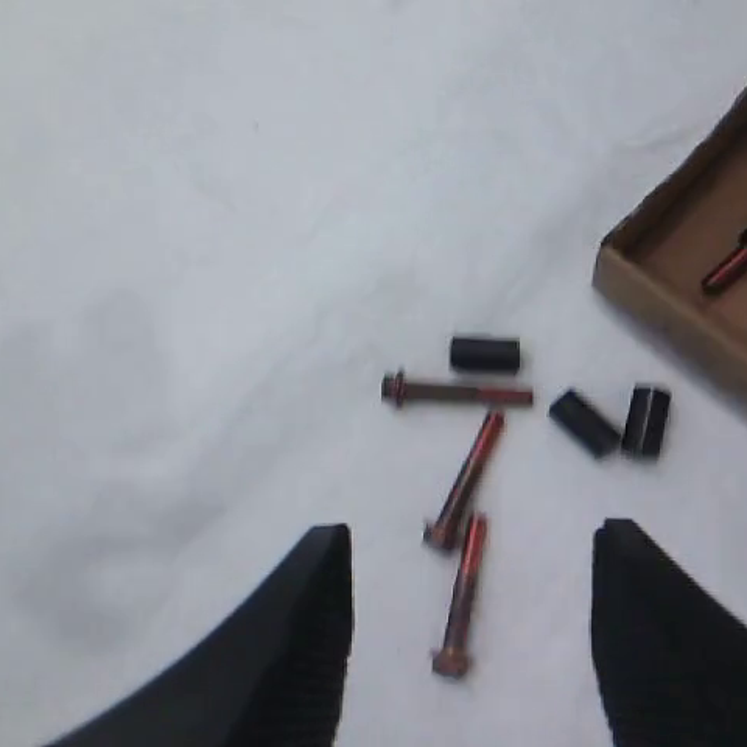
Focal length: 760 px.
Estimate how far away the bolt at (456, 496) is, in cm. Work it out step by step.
Physical size ≈ 6.6 cm
Edges: (436, 549), (490, 411)
Size in pixels = √((490 - 436)² + (549 - 411)²) = 148 px
Depth = focal length × physical size / size in pixels = 760 × 6.6 / 148 = 33.9 cm
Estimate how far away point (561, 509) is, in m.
0.35
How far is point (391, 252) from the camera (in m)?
0.39
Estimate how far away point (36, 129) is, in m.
0.41
